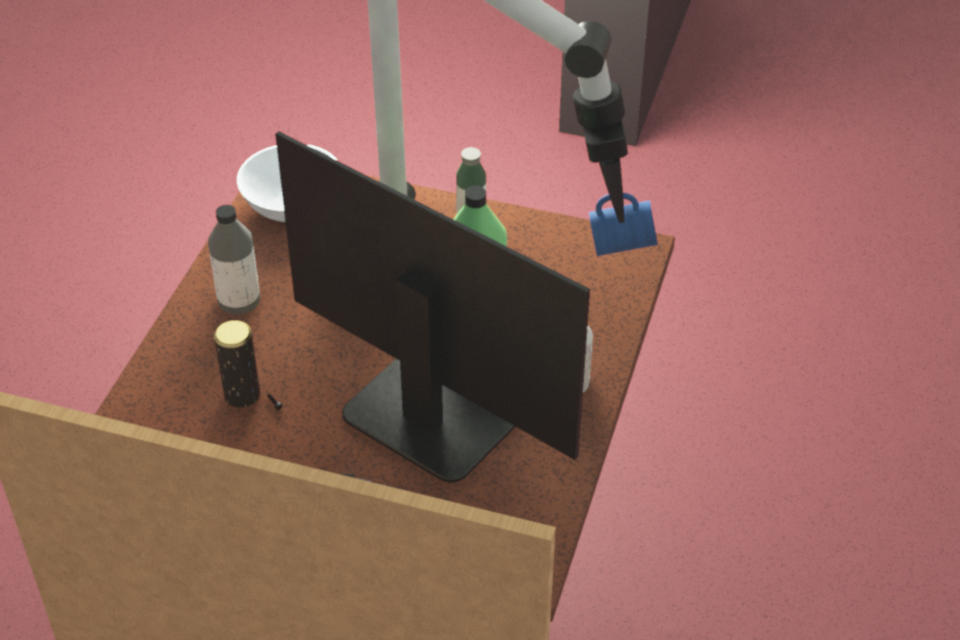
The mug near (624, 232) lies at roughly 7.5 feet from the camera.
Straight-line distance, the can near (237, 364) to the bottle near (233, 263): 0.7 feet.
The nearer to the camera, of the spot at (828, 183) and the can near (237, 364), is the can near (237, 364).
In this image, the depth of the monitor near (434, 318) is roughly 6.7 feet.
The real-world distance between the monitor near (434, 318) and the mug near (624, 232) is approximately 1.3 feet.
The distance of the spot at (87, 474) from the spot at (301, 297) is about 1.5 feet.
